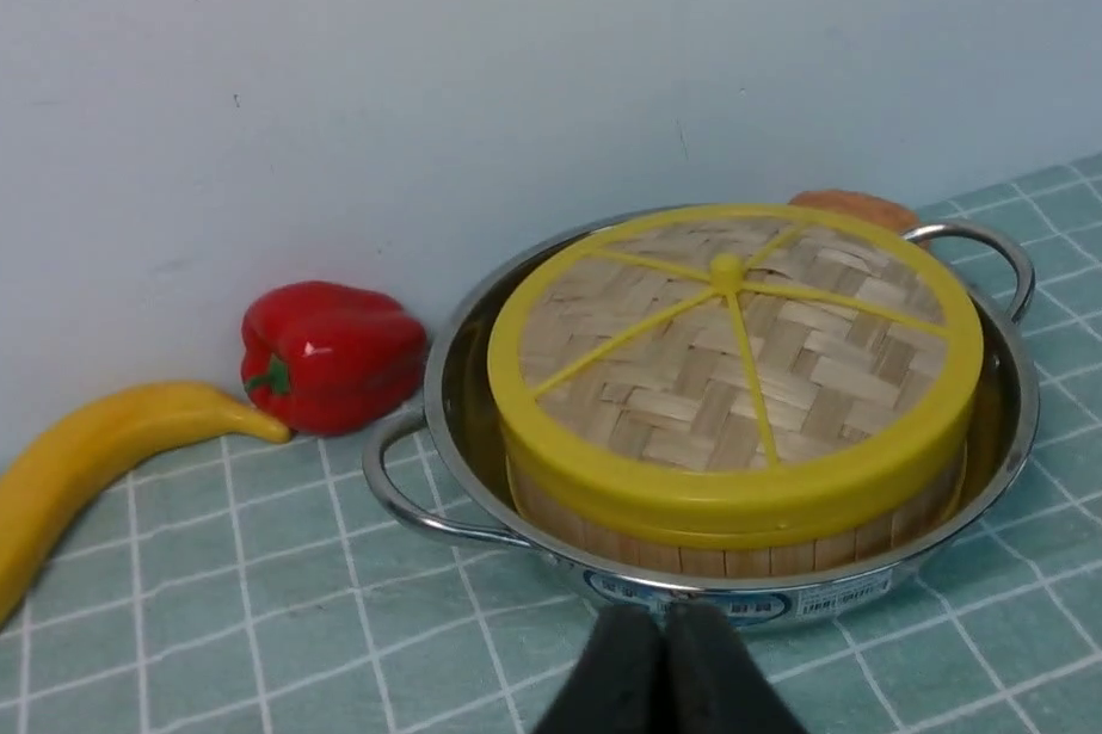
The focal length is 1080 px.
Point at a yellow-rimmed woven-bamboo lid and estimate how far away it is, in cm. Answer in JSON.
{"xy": [736, 347], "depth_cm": 44.1}
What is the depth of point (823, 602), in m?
0.419
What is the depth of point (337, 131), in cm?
52.1
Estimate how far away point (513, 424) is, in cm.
43.7
